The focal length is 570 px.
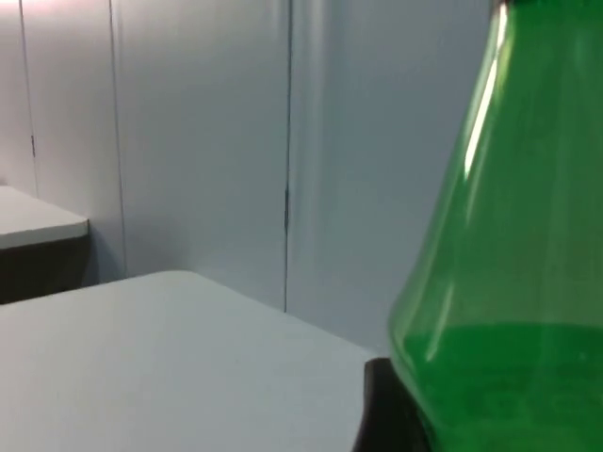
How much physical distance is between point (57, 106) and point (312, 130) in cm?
61.8

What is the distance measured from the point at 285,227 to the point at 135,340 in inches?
7.35

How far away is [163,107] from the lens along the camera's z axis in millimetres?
731

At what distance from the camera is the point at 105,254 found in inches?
36.93

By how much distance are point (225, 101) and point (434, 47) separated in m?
0.270

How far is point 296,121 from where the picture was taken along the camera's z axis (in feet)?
1.819

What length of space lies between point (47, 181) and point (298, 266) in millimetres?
689

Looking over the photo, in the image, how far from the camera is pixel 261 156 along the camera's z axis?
60.3 cm

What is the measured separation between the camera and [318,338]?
573 mm

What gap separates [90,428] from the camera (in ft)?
1.370

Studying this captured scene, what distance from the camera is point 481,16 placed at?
40.4 cm

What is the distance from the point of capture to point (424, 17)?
0.437m

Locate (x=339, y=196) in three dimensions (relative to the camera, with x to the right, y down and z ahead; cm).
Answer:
(3.6, -4.3, 52.9)

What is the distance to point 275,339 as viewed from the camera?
57.3 cm

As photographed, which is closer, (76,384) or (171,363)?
(76,384)

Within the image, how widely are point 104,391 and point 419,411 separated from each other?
0.431 meters

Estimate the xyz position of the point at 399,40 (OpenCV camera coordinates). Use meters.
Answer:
(0.078, -0.160, 0.457)

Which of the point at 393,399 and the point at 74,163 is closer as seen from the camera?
the point at 393,399

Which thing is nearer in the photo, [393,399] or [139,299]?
[393,399]

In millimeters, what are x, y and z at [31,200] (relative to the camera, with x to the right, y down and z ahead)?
(-526, -83, 1135)

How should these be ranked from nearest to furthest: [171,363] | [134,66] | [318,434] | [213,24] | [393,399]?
[393,399] → [318,434] → [171,363] → [213,24] → [134,66]

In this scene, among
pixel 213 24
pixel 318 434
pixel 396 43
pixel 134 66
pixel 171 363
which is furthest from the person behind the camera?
pixel 134 66

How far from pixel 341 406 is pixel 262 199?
0.813 ft
